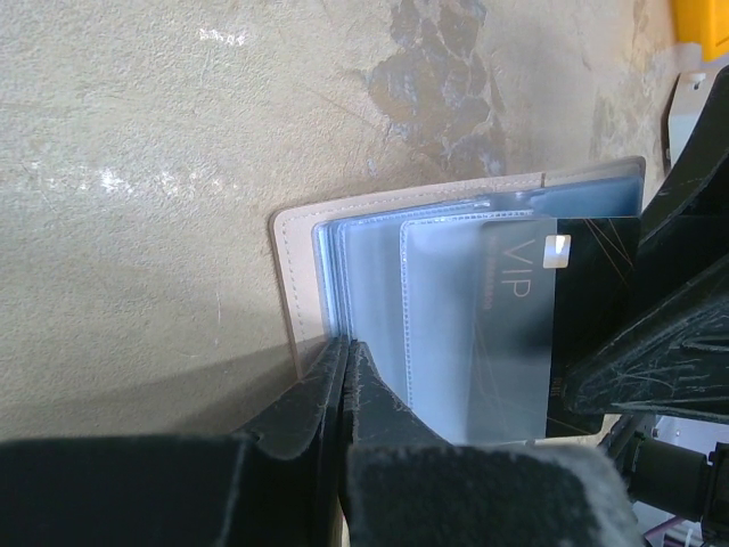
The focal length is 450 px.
point-to-point distance pixel [305, 377]–the black card near [581, 286]: 9.8 centimeters.
camera depth of the black card near [581, 286]: 14.9 centimeters.
pixel [51, 335] z distance from camera: 9.4 centimeters.
pixel [362, 250] camera range: 14.4 centimeters.
Euclidean distance pixel [607, 104] to pixel [18, 130]: 36.1 centimeters.
